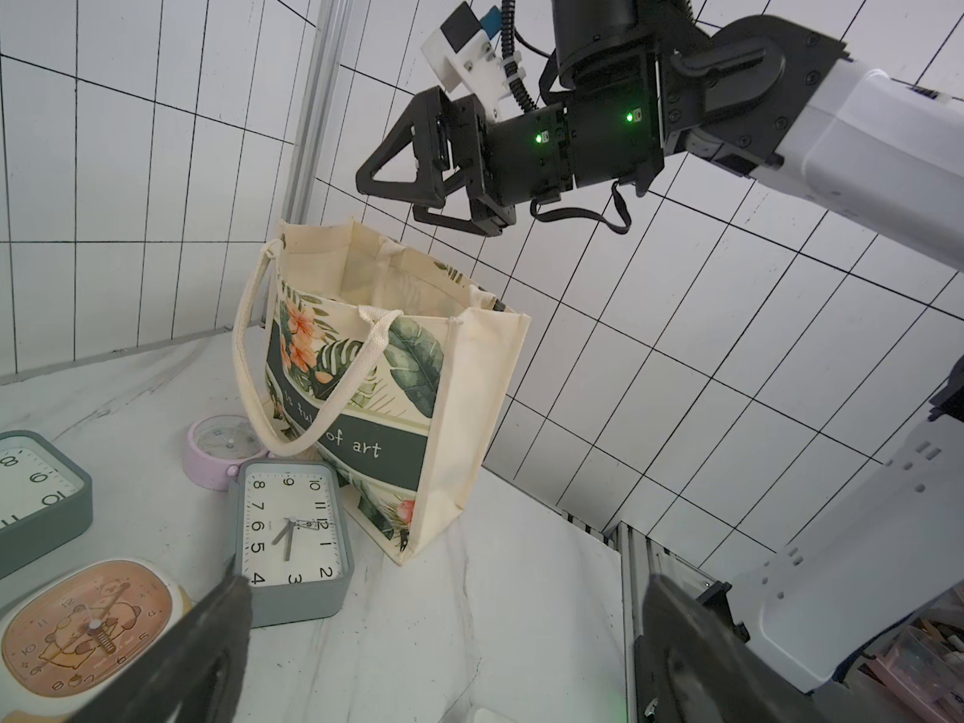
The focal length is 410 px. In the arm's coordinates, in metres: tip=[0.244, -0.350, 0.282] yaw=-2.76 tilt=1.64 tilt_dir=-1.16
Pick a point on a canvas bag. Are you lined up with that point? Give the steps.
Canvas bag: at (482, 401)
Going straight down, the gripper lands: below the picture
Offset right in the picture ≈ 0.084 m
Offset up in the picture ≈ 0.305 m
Picture right, in the arm's axes = (cos(yaw), sin(yaw)) = (cos(-2.76), sin(-2.76)) = (-0.928, -0.372)
Picture up, in the arm's axes = (-sin(yaw), cos(yaw)) = (0.372, -0.928)
Move = offset right × picture right + offset up × picture up = 0.084 × (-0.928, -0.372) + 0.305 × (0.372, -0.928) = (0.036, -0.314) m
Goal = tip + move = (0.244, -0.350) + (0.036, -0.314) = (0.280, -0.664) m
Distance to move = √(0.036² + (-0.314)²) = 0.316 m
Lined up (within 0.02 m)? 0.316 ≥ 0.02, so no
